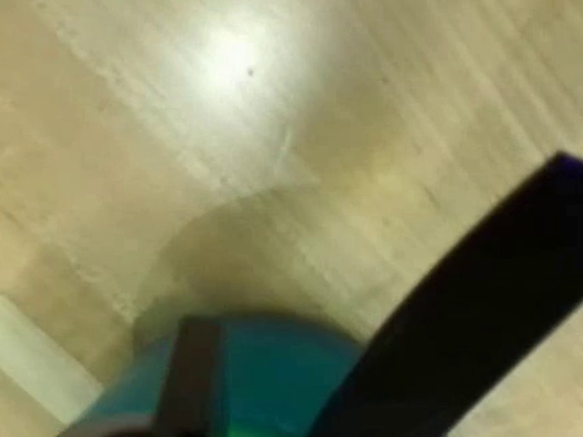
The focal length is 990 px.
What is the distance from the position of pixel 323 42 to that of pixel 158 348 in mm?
100

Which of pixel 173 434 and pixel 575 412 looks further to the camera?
pixel 575 412

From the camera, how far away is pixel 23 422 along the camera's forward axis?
32.1cm

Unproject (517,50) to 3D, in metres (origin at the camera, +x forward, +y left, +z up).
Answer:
(0.202, -0.046, 0.034)

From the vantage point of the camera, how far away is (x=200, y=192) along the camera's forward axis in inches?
9.67

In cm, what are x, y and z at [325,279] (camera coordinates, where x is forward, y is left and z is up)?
(25.2, -0.9, -1.6)

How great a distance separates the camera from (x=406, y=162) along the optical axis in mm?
225

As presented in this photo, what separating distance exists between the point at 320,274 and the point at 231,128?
0.148ft

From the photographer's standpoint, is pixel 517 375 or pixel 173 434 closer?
pixel 173 434

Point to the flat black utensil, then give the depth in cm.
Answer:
[489,328], 14.4 cm

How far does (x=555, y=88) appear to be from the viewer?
20.5 centimetres

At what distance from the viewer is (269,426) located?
0.684 feet

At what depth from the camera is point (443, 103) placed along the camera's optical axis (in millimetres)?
214

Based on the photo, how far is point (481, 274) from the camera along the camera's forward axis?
0.447 feet

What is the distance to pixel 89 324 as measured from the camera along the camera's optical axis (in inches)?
11.22

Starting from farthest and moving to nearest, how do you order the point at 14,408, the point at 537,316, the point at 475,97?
the point at 14,408
the point at 475,97
the point at 537,316

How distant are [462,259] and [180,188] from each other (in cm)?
12.2

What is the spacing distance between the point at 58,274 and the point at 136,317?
2.5 cm
